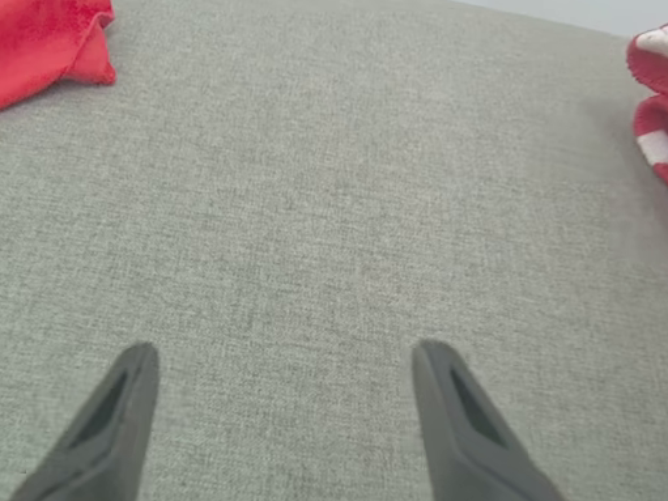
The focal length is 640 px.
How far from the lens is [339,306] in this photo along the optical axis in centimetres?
20.4

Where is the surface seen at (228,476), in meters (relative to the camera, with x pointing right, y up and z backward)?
(-0.028, -0.060, -0.161)

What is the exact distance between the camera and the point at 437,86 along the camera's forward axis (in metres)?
0.315

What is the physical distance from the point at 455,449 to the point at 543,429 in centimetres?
11.9

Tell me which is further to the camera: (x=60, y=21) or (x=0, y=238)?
(x=60, y=21)

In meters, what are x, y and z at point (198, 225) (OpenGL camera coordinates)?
(-0.047, 0.008, -0.216)

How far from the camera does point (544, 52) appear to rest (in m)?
0.383

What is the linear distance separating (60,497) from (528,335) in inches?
6.71

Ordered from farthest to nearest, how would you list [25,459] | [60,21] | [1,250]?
[60,21], [1,250], [25,459]

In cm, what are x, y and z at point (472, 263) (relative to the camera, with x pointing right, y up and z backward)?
(4.8, -0.5, -22.8)

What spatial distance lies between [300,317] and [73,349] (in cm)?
6.9

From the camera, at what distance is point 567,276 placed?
0.232 meters

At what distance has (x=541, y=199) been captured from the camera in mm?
261

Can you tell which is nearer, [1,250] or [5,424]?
[5,424]

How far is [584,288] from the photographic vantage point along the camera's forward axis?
0.756ft

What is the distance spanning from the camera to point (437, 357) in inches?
3.96

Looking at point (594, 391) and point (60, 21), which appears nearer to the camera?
point (594, 391)

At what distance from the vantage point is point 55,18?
0.271 meters

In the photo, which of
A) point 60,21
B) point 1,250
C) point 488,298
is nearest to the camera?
point 1,250

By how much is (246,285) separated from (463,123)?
0.140 meters

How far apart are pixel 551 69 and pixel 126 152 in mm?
235

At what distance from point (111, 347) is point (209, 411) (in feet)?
0.116

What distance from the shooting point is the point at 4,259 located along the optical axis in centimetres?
19.2
